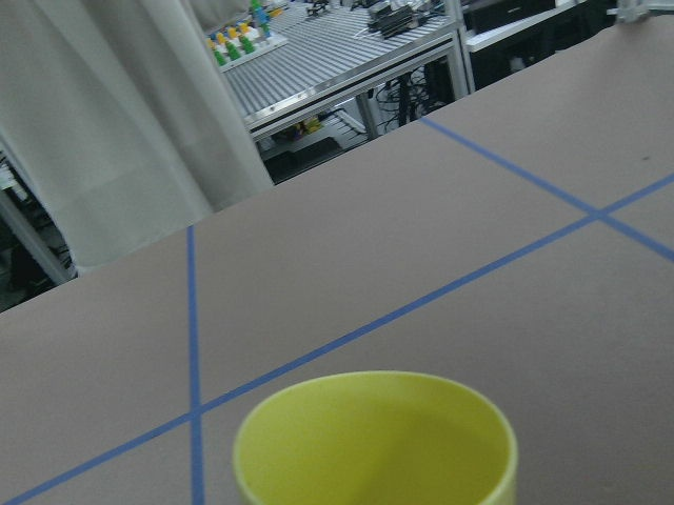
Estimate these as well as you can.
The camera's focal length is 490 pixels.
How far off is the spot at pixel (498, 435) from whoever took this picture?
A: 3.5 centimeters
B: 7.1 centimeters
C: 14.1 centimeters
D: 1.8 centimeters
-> C
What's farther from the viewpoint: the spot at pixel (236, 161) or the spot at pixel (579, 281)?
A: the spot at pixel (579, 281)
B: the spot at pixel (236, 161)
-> B
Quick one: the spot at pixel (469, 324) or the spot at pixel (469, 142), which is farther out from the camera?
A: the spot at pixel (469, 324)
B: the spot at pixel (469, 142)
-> B
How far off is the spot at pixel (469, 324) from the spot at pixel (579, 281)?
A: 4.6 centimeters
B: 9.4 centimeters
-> B
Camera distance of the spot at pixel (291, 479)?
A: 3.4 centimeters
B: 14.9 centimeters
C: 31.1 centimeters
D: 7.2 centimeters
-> B
